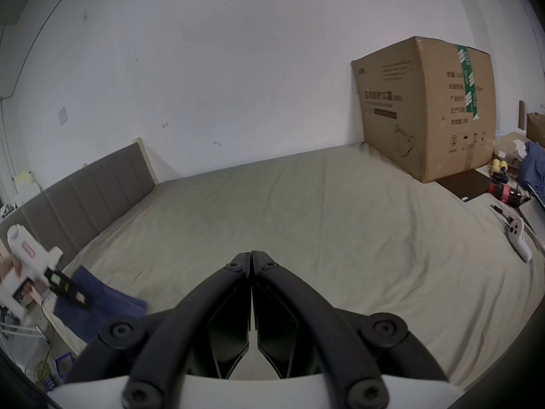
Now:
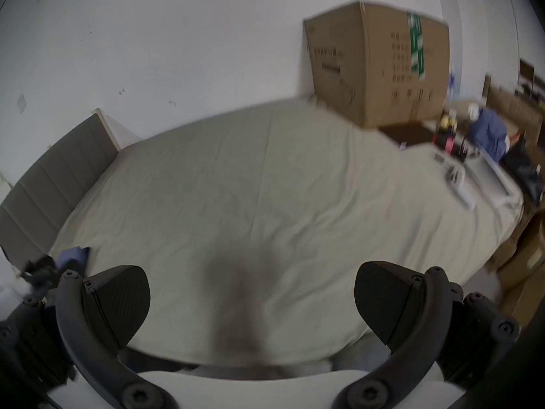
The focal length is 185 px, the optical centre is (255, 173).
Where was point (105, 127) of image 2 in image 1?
[144, 158]
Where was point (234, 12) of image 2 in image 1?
[284, 52]
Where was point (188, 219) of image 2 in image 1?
hidden
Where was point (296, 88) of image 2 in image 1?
[346, 135]
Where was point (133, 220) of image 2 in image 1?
[163, 267]
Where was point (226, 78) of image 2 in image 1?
[274, 122]
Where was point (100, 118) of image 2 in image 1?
[140, 148]
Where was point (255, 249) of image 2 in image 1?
hidden
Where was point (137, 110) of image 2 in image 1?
[180, 145]
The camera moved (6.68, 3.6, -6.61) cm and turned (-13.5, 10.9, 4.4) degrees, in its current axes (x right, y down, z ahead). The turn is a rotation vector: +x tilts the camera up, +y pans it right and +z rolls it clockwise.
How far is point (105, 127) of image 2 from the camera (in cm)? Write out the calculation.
In image 1: (144, 158)
Lens distortion: too large to triangulate
Depth by eye ~ 105.9 cm
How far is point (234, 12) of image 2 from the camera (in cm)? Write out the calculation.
In image 1: (284, 52)
Lens distortion: too large to triangulate
Depth by eye ~ 79.3 cm
